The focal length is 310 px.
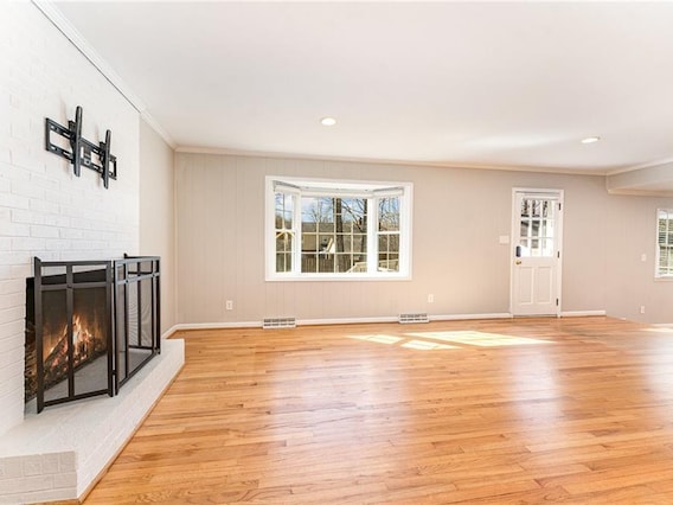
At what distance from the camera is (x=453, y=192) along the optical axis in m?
4.88

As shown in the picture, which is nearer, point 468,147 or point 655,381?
point 655,381

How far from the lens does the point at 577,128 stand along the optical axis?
11.2 ft

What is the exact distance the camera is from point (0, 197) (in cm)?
133

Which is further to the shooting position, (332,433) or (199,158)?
(199,158)

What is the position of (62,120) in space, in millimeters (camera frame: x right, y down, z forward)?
(-1592, -765, 1748)

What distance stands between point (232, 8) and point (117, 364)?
6.74ft

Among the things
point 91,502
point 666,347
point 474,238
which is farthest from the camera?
point 474,238

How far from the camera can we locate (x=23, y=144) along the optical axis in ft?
4.74

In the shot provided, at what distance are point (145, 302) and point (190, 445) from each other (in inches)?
46.7

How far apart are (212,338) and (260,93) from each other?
9.03ft

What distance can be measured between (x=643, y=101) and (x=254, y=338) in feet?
14.4

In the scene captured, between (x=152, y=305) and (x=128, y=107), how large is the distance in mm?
1683

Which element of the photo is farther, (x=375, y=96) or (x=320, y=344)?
(x=320, y=344)

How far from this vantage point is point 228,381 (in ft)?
8.40

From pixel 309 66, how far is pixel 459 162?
328 cm

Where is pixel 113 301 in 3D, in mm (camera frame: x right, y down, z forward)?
(-1281, 282, 1741)

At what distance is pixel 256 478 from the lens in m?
1.48

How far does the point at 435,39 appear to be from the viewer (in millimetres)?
1889

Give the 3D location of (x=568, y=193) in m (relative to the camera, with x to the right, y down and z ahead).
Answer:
(3.74, -0.95, 5.29)

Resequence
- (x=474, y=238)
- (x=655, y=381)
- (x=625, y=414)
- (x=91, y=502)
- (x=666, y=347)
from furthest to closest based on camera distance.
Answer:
1. (x=474, y=238)
2. (x=666, y=347)
3. (x=655, y=381)
4. (x=625, y=414)
5. (x=91, y=502)

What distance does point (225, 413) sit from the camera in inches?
80.8

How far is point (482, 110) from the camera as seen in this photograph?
295 cm
